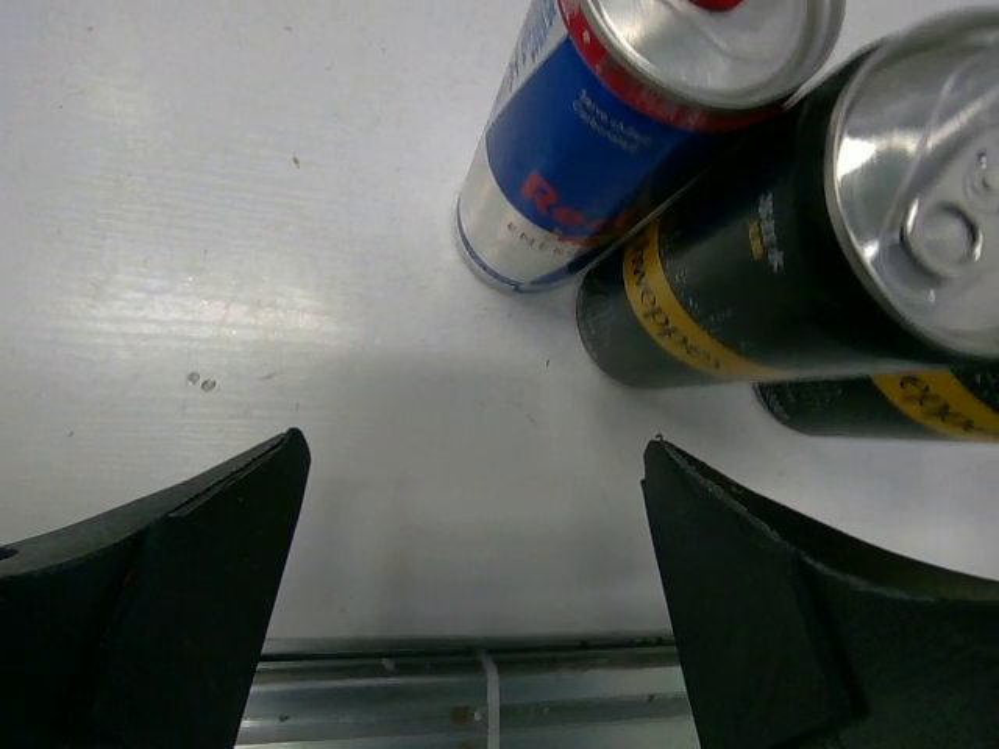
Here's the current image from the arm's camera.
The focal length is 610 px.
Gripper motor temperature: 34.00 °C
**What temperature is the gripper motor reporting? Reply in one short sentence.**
The gripper motor is at 34.00 °C.

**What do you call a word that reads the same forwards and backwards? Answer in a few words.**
A palindrome

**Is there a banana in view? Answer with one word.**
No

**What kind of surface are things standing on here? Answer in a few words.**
A smooth white surface

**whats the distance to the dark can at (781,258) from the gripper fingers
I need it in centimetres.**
8.0 cm

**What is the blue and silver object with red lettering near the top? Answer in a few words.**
An energy drink can

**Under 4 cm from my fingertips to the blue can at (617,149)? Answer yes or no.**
No

